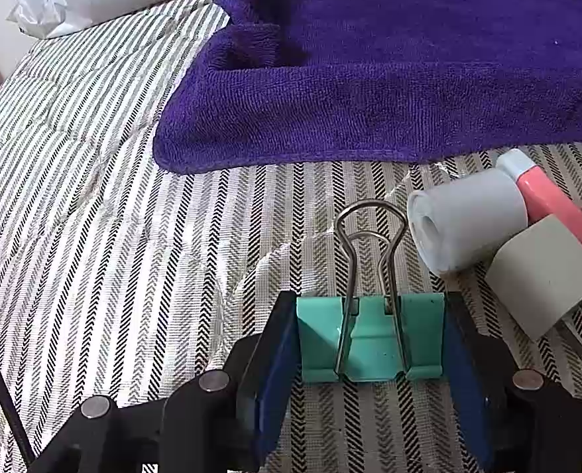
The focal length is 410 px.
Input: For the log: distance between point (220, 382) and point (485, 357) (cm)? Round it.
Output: 6
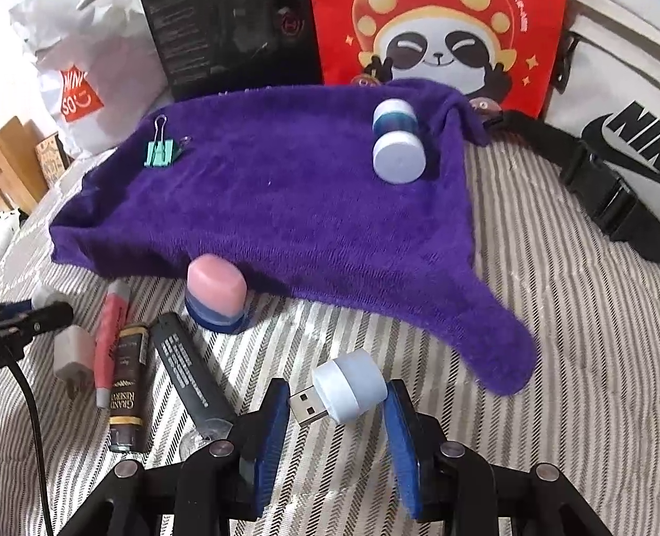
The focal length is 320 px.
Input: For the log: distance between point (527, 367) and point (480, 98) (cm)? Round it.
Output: 26
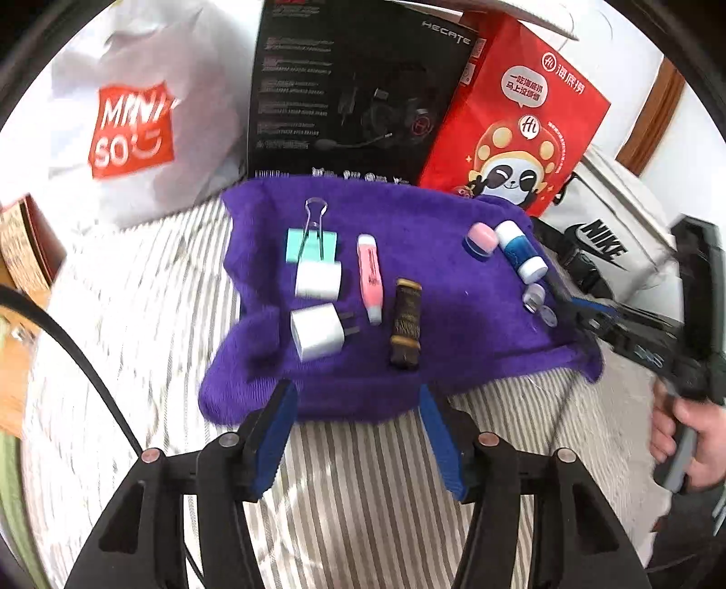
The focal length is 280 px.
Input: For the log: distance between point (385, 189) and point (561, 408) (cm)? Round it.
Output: 29
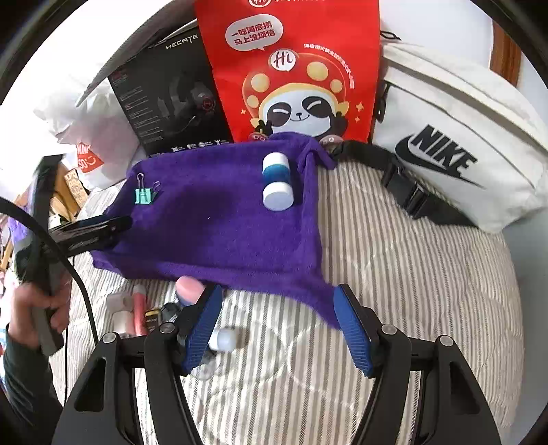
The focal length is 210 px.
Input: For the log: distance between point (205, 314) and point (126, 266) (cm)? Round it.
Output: 21
